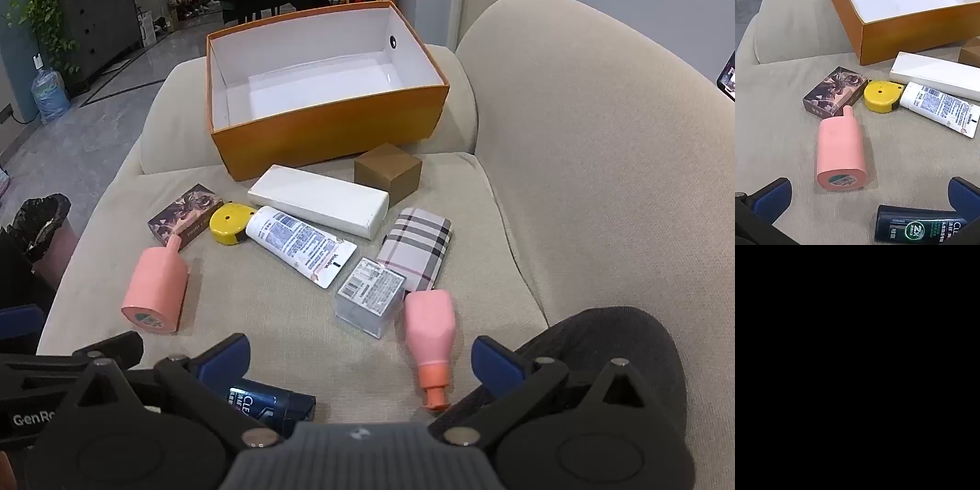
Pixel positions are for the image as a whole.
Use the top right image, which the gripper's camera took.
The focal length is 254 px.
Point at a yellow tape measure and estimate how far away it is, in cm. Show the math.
Position in the image: (881, 95)
Edge pixels: (864, 91), (898, 101)
Span in the image = √((898 - 864)² + (101 - 91)²) = 35 px
Real span ≈ 4.8 cm
Depth = focal length · real span / span in the image = 254 · 4.8 / 35 = 34.8 cm
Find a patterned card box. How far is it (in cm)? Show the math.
Position in the image: (834, 93)
Edge pixels: (813, 114), (858, 73)
Span in the image = √((858 - 813)² + (114 - 73)²) = 61 px
Real span ≈ 8.6 cm
Depth = focal length · real span / span in the image = 254 · 8.6 / 61 = 35.8 cm
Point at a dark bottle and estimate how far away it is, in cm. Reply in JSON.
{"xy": [916, 226], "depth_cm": 21.8}
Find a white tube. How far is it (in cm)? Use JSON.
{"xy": [941, 108], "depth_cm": 31.8}
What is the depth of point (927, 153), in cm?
30.0
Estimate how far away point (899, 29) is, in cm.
35.2
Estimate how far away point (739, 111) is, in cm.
35.6
